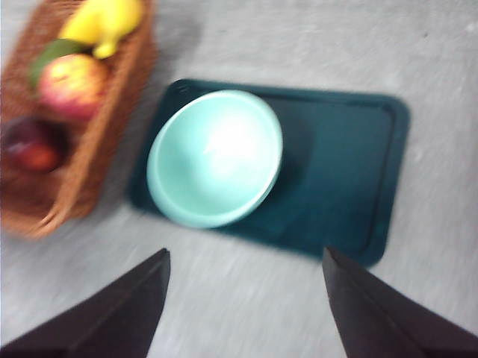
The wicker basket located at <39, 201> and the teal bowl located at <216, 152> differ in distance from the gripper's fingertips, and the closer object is the teal bowl.
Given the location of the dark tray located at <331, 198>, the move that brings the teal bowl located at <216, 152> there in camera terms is 0.11 m to the right, 0.04 m down and 0.04 m back.
